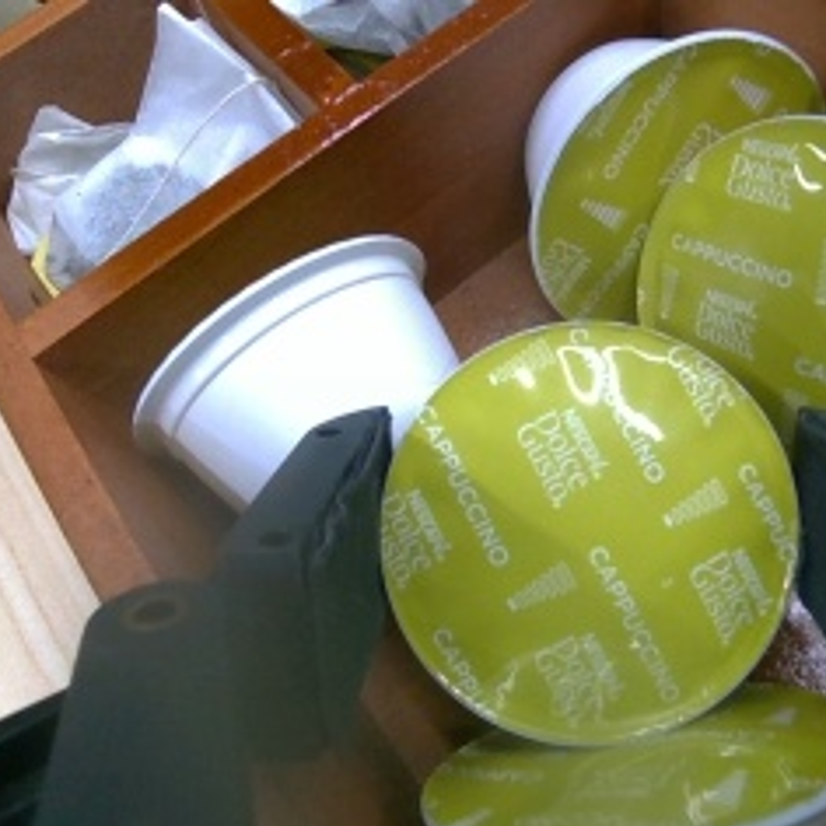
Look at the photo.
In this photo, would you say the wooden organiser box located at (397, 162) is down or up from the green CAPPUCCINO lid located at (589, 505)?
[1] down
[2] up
2

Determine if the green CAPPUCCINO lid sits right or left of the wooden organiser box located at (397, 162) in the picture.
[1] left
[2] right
2

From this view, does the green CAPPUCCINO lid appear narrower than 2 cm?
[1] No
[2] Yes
1

